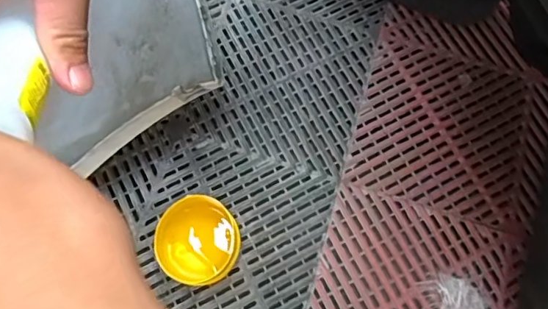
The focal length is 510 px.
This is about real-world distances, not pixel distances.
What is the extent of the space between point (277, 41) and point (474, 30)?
0.835 feet

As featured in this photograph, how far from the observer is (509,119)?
61.7 centimetres

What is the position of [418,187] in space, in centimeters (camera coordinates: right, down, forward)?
(16.7, 3.6, 59.1)

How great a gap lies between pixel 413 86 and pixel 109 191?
38.4cm

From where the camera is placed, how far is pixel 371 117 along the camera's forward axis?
0.61 m

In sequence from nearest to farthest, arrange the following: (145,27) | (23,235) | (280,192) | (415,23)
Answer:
(23,235)
(145,27)
(280,192)
(415,23)

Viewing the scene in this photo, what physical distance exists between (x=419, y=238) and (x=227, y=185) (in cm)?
22.4

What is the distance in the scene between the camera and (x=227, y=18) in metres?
0.65

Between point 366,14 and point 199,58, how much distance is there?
0.880 feet

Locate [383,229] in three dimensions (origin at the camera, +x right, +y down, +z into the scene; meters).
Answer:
(0.123, 0.082, 0.579)

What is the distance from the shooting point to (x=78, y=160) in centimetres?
47.7

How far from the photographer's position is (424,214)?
1.913ft

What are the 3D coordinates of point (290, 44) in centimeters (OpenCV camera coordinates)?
(2.1, -14.1, 63.9)

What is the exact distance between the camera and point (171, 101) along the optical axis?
18.36 inches

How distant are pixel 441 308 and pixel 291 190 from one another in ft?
0.65

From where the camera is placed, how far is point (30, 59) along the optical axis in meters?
0.24

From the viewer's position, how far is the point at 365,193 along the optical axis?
589mm

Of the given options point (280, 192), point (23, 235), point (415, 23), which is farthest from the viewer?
point (415, 23)

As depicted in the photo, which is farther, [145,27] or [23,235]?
[145,27]

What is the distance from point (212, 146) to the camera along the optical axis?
599 mm

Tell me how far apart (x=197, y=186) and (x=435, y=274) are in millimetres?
280

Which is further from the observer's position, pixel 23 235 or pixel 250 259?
pixel 250 259

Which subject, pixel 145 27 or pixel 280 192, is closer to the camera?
pixel 145 27
